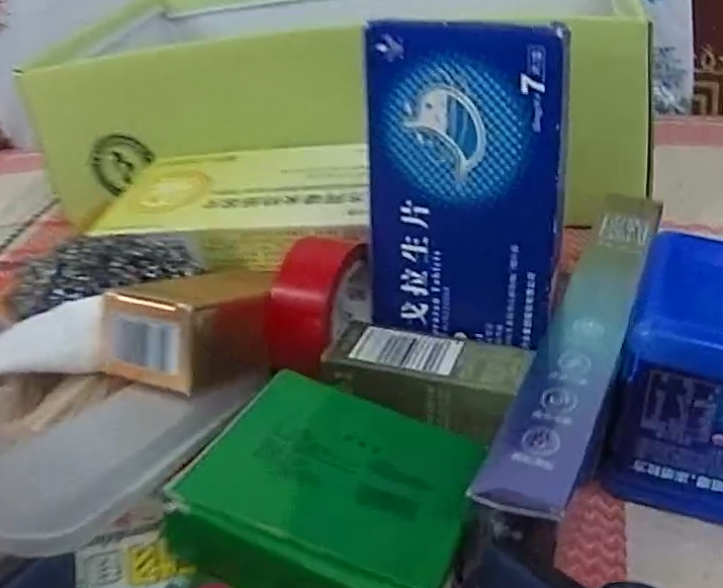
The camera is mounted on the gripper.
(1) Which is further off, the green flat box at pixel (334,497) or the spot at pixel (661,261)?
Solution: spot at pixel (661,261)
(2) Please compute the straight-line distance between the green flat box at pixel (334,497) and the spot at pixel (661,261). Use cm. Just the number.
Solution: 10.5
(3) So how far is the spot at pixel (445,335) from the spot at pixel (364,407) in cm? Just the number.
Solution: 4.7
